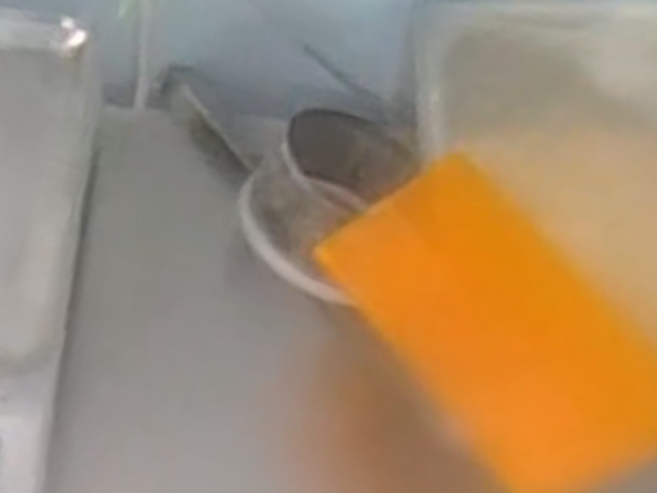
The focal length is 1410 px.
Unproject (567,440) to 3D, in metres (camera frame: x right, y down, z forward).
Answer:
(0.110, 0.091, 0.686)

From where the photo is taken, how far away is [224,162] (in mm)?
889

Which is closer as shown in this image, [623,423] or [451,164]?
[623,423]

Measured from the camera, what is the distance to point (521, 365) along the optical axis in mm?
706

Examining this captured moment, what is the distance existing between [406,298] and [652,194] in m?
0.17

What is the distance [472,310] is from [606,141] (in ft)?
0.47

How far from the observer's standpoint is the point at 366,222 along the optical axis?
2.424 ft

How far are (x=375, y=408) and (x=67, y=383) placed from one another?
0.20 metres

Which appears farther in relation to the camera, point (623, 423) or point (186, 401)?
point (186, 401)

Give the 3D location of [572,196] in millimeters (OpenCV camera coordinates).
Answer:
(129, -27, 781)

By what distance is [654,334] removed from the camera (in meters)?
0.76

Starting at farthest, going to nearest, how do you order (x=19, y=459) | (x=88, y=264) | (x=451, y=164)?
(x=88, y=264) → (x=451, y=164) → (x=19, y=459)

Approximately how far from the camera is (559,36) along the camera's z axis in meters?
0.81

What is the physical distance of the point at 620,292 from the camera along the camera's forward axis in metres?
0.77

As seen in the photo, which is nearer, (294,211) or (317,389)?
(294,211)

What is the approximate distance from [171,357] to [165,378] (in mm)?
14

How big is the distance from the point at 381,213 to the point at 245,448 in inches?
9.02

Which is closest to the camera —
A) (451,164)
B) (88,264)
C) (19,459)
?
(19,459)

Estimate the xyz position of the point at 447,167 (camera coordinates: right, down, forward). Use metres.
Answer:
(0.063, -0.042, 0.769)

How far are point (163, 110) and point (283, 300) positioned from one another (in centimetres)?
14.2

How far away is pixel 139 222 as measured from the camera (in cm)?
88.8

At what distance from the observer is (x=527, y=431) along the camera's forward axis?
2.247 ft

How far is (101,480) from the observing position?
0.89m
